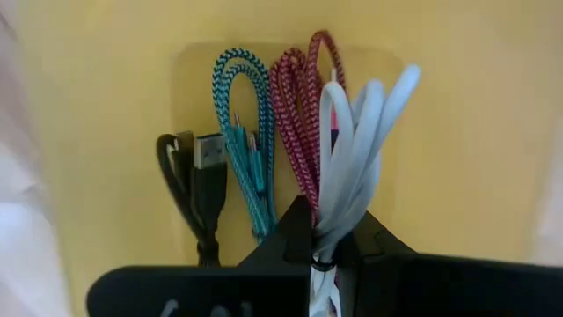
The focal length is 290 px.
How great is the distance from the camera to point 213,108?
4.85 inches

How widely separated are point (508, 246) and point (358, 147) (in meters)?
0.129

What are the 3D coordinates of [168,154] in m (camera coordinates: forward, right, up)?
(0.117, -0.048, 0.003)

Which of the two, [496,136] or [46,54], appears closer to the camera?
[46,54]

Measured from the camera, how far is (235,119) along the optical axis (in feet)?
0.406

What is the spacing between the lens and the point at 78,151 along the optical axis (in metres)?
0.123

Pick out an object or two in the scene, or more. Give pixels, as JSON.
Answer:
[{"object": "dark red cable", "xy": [297, 110]}, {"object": "white cable", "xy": [356, 151]}, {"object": "teal cable", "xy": [244, 144]}, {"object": "black cable", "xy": [188, 189]}]

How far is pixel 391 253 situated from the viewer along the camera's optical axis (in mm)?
63

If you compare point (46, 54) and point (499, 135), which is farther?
point (499, 135)

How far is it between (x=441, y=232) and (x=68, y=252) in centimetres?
18.2

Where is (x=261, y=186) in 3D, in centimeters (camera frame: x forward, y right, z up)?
(12.4, -1.0, -1.1)

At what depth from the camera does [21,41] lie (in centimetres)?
11.3

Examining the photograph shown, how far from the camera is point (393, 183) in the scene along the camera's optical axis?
5.38 inches

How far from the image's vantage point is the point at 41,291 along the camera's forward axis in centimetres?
13.6

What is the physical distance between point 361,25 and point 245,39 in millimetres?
49

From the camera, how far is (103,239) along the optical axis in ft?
0.435

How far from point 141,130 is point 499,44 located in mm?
163
